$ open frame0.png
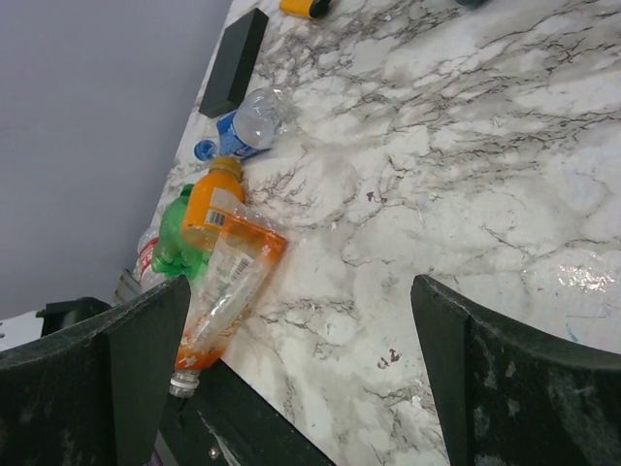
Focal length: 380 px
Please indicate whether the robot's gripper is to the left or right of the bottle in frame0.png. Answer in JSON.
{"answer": "right"}
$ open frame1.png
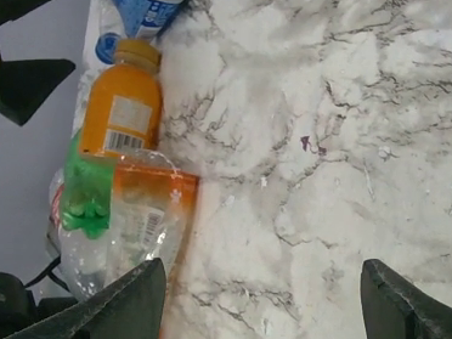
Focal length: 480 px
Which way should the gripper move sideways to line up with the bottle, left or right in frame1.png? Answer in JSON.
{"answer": "left"}
